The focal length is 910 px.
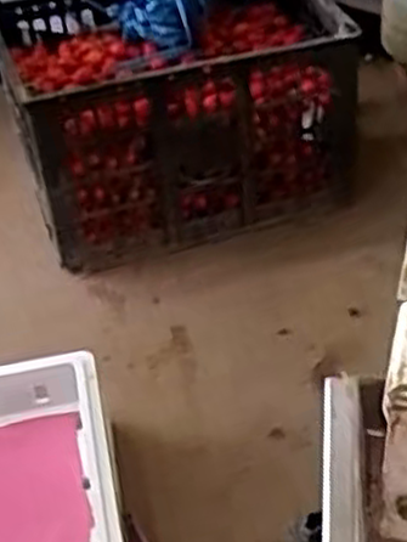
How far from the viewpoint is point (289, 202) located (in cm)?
142.4

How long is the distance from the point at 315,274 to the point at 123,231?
0.294 meters

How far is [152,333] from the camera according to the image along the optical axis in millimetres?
1276

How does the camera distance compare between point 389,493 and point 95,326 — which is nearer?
point 389,493

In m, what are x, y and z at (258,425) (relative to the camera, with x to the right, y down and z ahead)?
(0.068, 0.193, 1.121)

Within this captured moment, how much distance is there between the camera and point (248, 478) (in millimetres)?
1043

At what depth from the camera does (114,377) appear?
121.9 cm

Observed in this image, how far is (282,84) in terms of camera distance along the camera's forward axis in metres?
1.323

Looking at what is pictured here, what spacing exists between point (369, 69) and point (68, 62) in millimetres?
621

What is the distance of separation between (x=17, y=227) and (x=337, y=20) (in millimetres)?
623

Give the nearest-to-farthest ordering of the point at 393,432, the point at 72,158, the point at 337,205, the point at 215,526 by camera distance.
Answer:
the point at 393,432
the point at 215,526
the point at 72,158
the point at 337,205

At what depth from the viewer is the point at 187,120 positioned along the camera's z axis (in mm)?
1313

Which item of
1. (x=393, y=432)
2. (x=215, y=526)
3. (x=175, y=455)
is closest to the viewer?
(x=393, y=432)

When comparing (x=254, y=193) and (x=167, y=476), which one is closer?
(x=167, y=476)

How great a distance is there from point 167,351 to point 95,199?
0.241 meters

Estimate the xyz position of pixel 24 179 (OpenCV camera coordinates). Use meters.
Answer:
(-0.297, -0.150, 1.567)

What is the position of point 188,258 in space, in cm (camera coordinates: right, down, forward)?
(-2.2, -1.8, 139.5)

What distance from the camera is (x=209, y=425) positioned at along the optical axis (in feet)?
3.752

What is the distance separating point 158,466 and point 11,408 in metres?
0.191

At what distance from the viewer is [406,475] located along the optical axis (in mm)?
428

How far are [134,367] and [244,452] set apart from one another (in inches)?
8.76

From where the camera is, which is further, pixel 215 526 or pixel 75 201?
pixel 75 201

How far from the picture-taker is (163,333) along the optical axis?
1.277 metres
